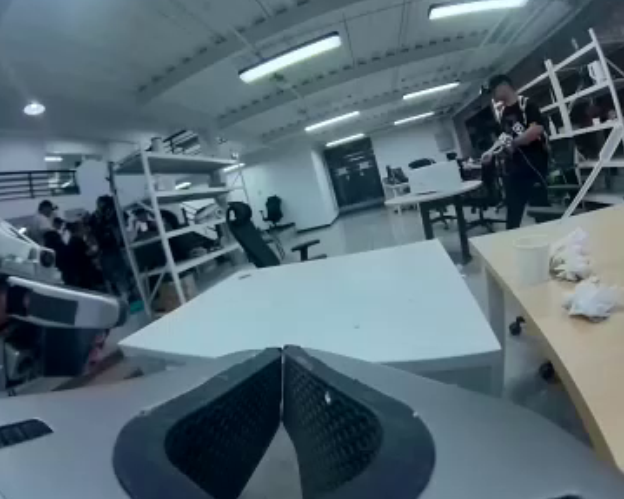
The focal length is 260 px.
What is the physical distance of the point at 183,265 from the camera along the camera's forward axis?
2498mm

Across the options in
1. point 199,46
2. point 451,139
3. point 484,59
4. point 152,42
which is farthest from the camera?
point 451,139

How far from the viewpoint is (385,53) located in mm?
3427

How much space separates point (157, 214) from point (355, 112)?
442.6 centimetres

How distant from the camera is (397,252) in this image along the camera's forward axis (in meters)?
0.832

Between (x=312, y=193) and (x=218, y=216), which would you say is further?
(x=312, y=193)

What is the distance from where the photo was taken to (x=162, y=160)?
8.218 ft

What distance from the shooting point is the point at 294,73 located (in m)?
3.510

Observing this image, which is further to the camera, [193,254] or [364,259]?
[193,254]

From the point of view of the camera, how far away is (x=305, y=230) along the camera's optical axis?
5.591 meters

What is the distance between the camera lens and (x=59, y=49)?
133.4 cm

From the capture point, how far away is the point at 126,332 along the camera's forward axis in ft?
7.403

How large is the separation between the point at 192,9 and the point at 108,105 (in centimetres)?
195.3

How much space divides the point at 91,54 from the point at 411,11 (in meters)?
3.628

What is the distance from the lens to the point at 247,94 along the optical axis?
150.07 inches

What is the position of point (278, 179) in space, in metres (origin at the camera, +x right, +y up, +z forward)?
(-0.691, 1.483, 5.440)

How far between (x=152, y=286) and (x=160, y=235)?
768mm

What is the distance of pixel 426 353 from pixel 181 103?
14.360 ft

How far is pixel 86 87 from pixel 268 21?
2254 millimetres

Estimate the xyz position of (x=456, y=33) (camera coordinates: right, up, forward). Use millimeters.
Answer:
(2313, 3192, 3031)

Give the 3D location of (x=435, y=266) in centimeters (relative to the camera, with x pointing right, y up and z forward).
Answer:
(30.5, -4.6, 63.2)

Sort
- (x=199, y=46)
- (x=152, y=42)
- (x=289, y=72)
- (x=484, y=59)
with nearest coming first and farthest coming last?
(x=152, y=42) → (x=199, y=46) → (x=289, y=72) → (x=484, y=59)

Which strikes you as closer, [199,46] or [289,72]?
[199,46]
